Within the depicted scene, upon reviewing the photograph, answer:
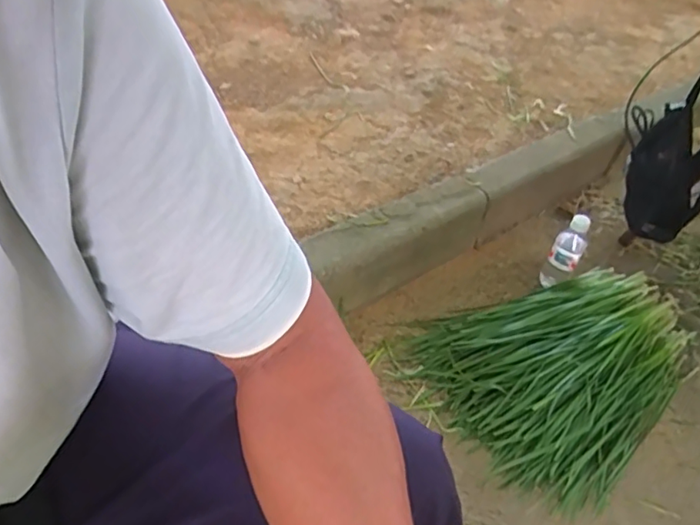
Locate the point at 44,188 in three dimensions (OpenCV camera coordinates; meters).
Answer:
(-0.120, -0.029, 0.221)

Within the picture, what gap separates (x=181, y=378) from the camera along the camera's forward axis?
0.412 meters

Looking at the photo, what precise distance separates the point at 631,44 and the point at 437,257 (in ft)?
4.757

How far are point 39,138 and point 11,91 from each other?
0.060 feet

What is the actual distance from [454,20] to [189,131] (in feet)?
5.872

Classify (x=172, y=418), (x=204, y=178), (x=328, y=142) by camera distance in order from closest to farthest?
(x=204, y=178)
(x=172, y=418)
(x=328, y=142)

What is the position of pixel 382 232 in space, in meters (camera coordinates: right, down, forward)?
(0.058, -0.053, 1.015)

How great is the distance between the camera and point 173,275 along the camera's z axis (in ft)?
0.887

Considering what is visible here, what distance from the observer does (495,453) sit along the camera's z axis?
2.868ft

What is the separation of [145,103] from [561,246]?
3.283ft

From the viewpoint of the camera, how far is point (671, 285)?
3.937 ft

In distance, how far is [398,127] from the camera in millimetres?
1306

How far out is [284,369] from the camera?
31.7cm

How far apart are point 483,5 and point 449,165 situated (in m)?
1.141

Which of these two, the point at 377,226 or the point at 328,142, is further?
the point at 328,142

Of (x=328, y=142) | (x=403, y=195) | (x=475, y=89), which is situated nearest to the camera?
(x=403, y=195)

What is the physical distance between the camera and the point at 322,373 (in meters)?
0.316

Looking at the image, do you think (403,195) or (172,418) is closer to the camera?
(172,418)

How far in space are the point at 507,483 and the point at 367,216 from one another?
0.502 m

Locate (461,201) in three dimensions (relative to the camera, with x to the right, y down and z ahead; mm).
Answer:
(221, -121, 1116)

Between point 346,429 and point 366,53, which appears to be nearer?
point 346,429

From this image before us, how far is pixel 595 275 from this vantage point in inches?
42.71

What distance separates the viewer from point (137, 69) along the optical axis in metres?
0.225
